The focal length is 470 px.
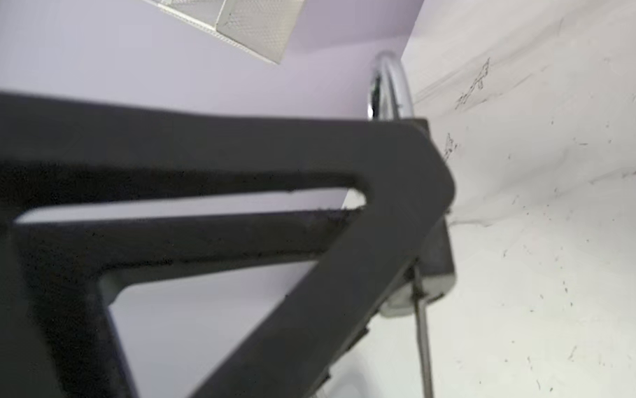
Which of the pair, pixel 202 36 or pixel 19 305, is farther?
pixel 202 36

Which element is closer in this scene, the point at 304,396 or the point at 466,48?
the point at 304,396

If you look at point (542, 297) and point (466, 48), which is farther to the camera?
point (466, 48)

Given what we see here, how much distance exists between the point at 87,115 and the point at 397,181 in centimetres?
4.1

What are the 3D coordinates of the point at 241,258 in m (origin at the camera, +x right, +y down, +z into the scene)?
(-0.015, 0.012, 0.108)

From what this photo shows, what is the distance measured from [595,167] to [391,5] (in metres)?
0.39

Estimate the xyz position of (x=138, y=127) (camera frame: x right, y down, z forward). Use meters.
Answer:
(-0.022, -0.009, 0.069)

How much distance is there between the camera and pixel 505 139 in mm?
311

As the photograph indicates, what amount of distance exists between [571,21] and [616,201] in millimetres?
133

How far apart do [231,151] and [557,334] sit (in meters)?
0.22

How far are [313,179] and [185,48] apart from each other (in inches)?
19.36

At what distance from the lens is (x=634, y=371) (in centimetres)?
18.0

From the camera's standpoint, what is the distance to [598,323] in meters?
0.20

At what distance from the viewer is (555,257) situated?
239 mm

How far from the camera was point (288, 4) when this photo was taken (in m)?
0.41

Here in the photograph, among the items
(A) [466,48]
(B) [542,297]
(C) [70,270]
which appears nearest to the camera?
(C) [70,270]

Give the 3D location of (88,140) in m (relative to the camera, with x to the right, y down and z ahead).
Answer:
(-0.026, -0.007, 0.066)

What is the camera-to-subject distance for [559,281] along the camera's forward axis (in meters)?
0.23

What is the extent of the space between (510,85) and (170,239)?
0.941 ft

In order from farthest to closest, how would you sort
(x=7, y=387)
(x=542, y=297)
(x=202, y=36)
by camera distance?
(x=202, y=36) → (x=542, y=297) → (x=7, y=387)

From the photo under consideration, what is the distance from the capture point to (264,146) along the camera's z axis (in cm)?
7.2

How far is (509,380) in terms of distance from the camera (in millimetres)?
247

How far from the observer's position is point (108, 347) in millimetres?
99
